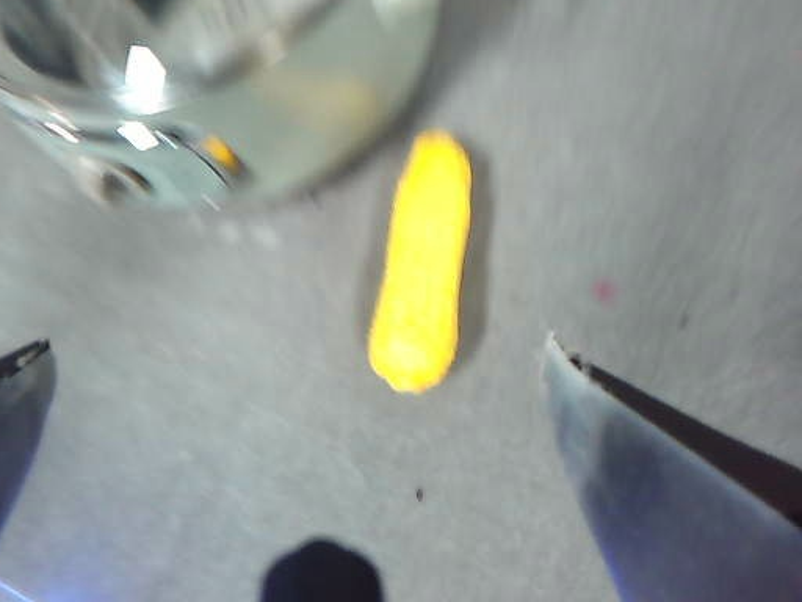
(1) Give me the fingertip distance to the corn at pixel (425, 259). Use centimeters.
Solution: The corn at pixel (425, 259) is located 23.8 centimetres from the end effector's fingertips.
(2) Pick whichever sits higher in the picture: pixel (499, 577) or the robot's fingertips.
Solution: The robot's fingertips are higher in the picture.
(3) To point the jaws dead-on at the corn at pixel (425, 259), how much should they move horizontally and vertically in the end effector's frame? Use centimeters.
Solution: To line the gripper up with the corn at pixel (425, 259) in its own frame, it should move 5.6 centimetres right and 7.3 centimetres down.
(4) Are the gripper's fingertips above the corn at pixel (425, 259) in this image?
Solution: No.
